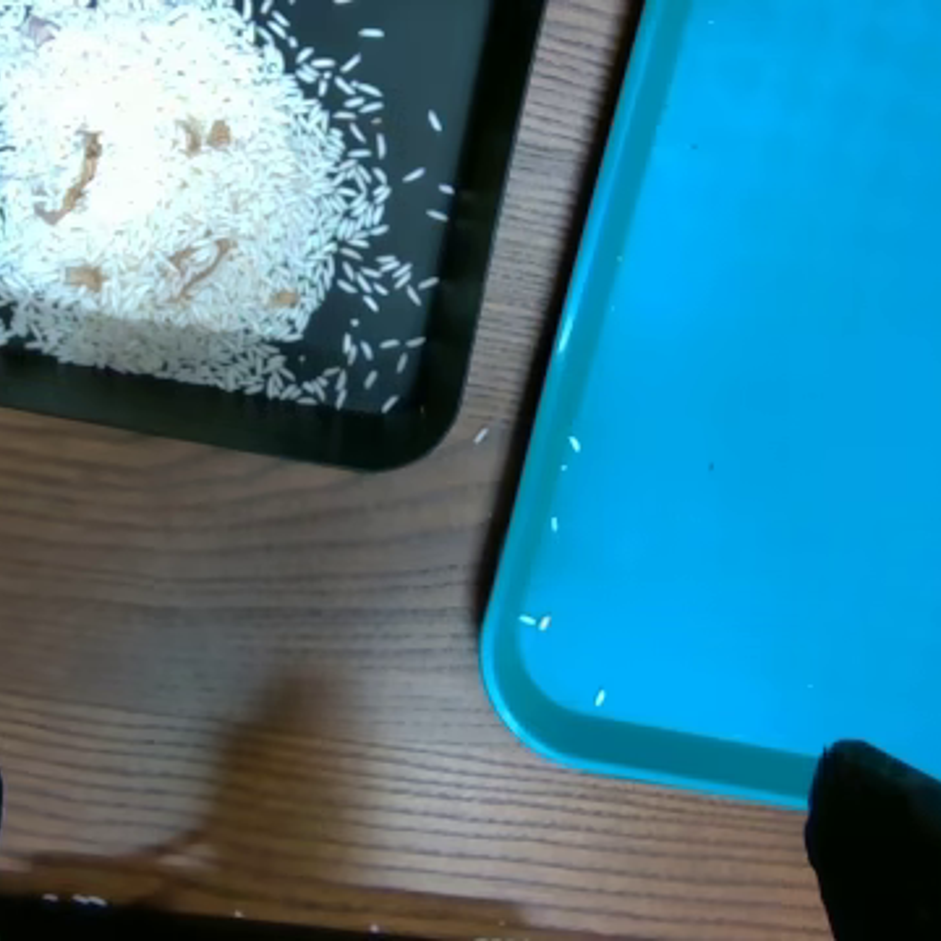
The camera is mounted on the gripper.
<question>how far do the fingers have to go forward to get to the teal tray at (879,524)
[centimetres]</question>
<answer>The forward offset of the teal tray at (879,524) from the gripper's fingertips along the gripper's pointing direction is 18.7 centimetres.</answer>
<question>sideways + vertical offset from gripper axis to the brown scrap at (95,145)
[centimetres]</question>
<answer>To line the gripper up with the brown scrap at (95,145) in its own frame, it should move 9.2 centimetres to the left and 4.9 centimetres up.</answer>
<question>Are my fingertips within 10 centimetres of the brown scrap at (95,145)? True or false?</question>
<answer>False.</answer>
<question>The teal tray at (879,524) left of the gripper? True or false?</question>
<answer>False.</answer>
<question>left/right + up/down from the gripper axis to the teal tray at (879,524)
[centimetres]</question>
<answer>The alignment correction needed for the teal tray at (879,524) in the gripper's frame is 16.5 centimetres to the right and 7.4 centimetres down.</answer>
